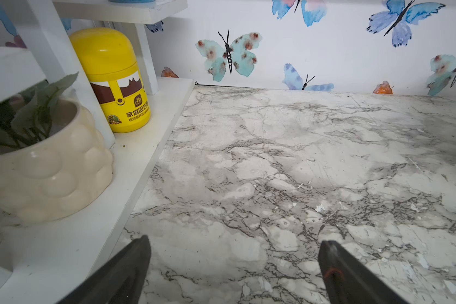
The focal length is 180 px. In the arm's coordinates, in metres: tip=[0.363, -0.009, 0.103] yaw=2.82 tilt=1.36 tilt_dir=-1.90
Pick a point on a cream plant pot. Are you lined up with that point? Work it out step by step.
Cream plant pot: pixel (45, 180)
Going straight down, the gripper lands at: (230, 300)
Gap right in the image ≈ -0.154 m
Gap up in the image ≈ 0.058 m
Image right, in the arm's axes = (cos(yaw), sin(yaw)) = (cos(2.82), sin(2.82)) = (-0.949, 0.316)
Image up, in the arm's axes = (-sin(yaw), cos(yaw)) = (-0.316, -0.949)
Move = gap right × image right + gap up × image up = -0.154 × (-0.949, 0.316) + 0.058 × (-0.316, -0.949) = (0.128, -0.104) m
New position = tip + move = (0.363, -0.009) + (0.128, -0.104) = (0.491, -0.113) m
Length of the move = √(0.128² + (-0.104)²) = 0.165 m
Lined up (within 0.02 m)? 0.165 ≥ 0.02, so no
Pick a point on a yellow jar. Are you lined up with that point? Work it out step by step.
Yellow jar: pixel (103, 47)
Going straight down, the gripper lands at: (230, 300)
Gap right in the image ≈ -0.155 m
Gap up in the image ≈ 0.193 m
Image right, in the arm's axes = (cos(yaw), sin(yaw)) = (cos(2.82), sin(2.82)) = (-0.949, 0.316)
Image up, in the arm's axes = (-sin(yaw), cos(yaw)) = (-0.316, -0.949)
Move = gap right × image right + gap up × image up = -0.155 × (-0.949, 0.316) + 0.193 × (-0.316, -0.949) = (0.086, -0.232) m
New position = tip + move = (0.363, -0.009) + (0.086, -0.232) = (0.449, -0.241) m
Length of the move = √(0.086² + (-0.232)²) = 0.247 m
Lined up (within 0.02 m)? 0.247 ≥ 0.02, so no
